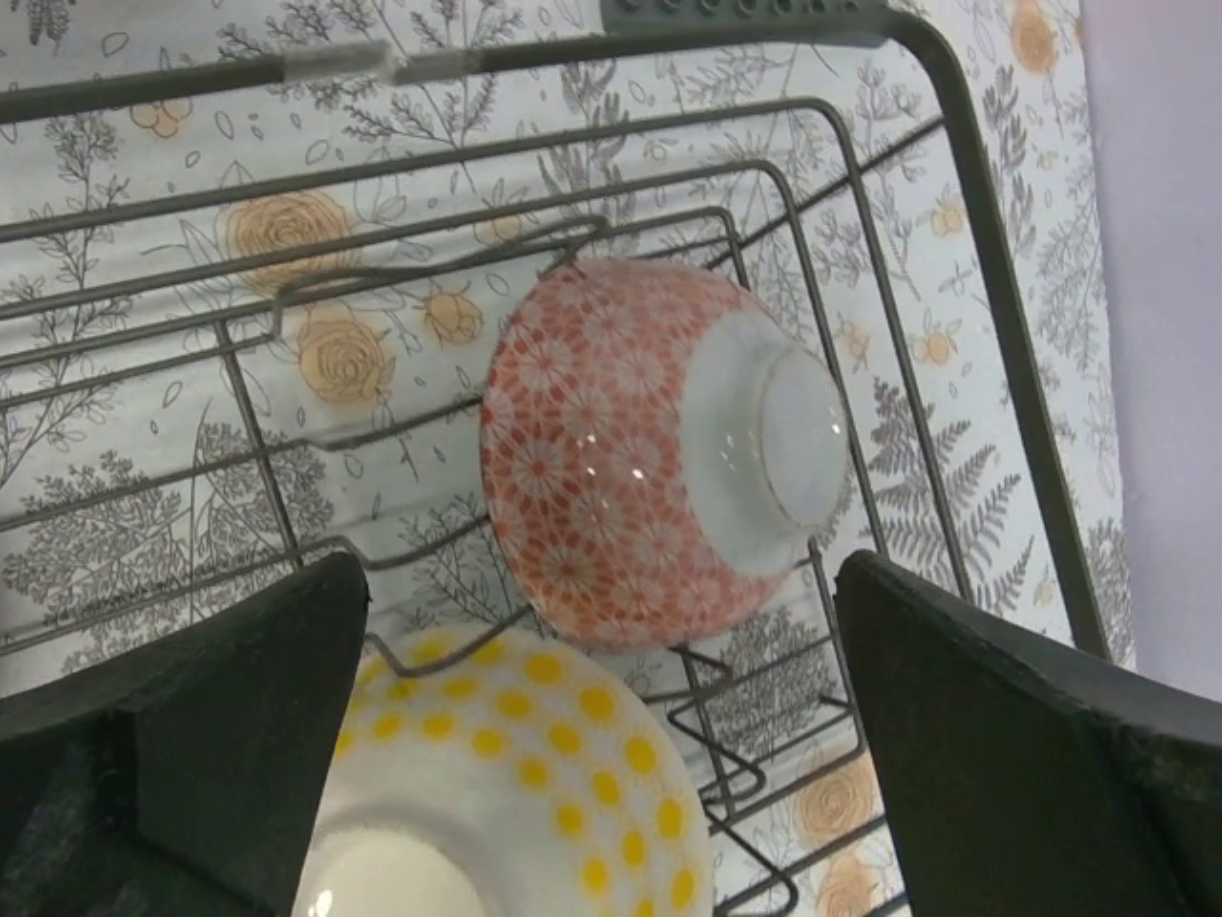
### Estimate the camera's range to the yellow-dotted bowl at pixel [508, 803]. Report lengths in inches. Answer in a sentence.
The yellow-dotted bowl at pixel [508, 803] sits 6.9in from the camera.

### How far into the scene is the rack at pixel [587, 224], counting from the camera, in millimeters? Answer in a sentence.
The rack at pixel [587, 224] sits 298mm from the camera.

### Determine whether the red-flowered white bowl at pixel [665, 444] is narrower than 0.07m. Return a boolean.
False

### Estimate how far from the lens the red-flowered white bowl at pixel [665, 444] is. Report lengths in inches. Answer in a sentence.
Looking through the camera, the red-flowered white bowl at pixel [665, 444] is about 7.6in away.

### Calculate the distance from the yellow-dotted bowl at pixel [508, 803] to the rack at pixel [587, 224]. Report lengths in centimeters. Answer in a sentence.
Measured point to point, the yellow-dotted bowl at pixel [508, 803] and the rack at pixel [587, 224] are 20.2cm apart.

